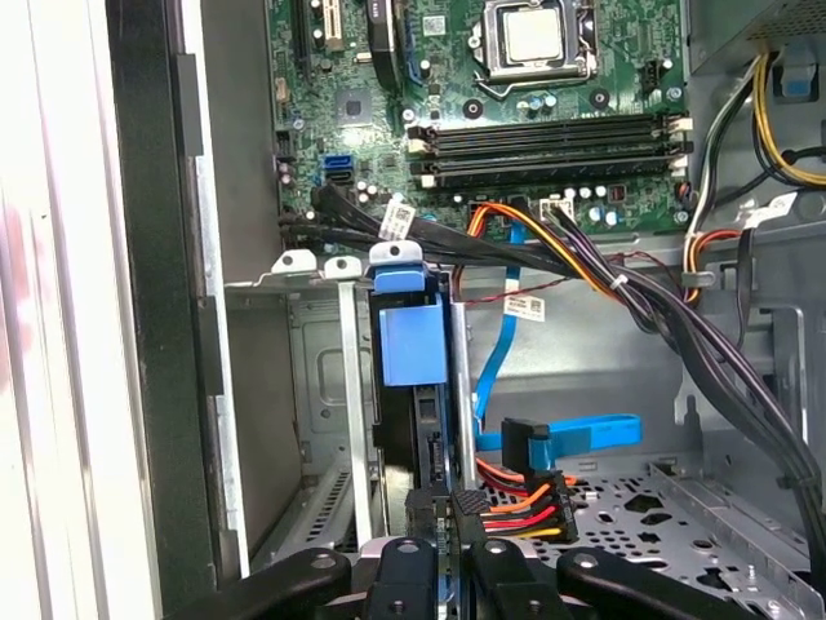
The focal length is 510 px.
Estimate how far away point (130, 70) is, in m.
0.155
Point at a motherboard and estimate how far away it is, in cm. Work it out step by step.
Pixel: (443, 106)
Edge pixels: (275, 117), (688, 117)
Apparent size = 688 - 275 = 413 px
Real size: about 24.0 cm
Depth = focal length * real size / apparent size = 510 * 24.0 / 413 = 29.6 cm
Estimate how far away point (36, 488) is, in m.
0.347
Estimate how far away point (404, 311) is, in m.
0.171
